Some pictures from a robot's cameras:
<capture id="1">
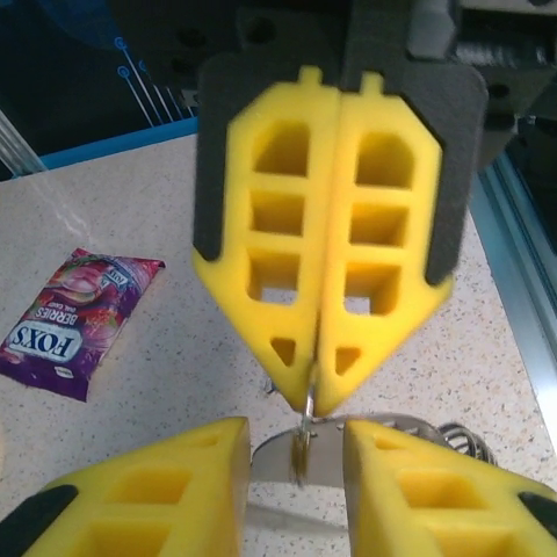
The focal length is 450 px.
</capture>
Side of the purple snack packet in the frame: left.
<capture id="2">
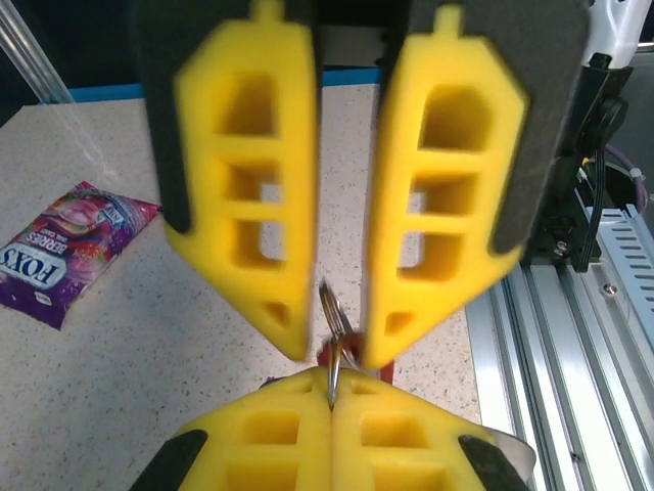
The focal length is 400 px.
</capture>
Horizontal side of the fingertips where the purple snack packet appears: left
